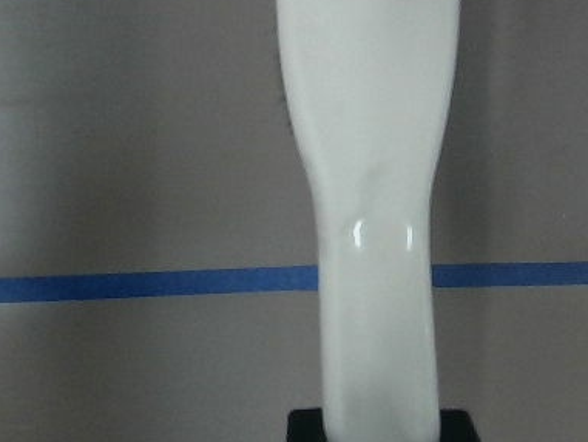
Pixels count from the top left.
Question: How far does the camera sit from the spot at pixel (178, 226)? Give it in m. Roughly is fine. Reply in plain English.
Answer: The distance between the lens and the spot at pixel (178, 226) is 0.27 meters.

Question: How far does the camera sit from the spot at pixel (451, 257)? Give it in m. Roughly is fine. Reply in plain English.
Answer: The distance between the lens and the spot at pixel (451, 257) is 0.28 meters.

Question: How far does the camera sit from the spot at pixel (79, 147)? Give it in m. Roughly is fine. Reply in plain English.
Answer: The distance between the lens and the spot at pixel (79, 147) is 0.26 meters.

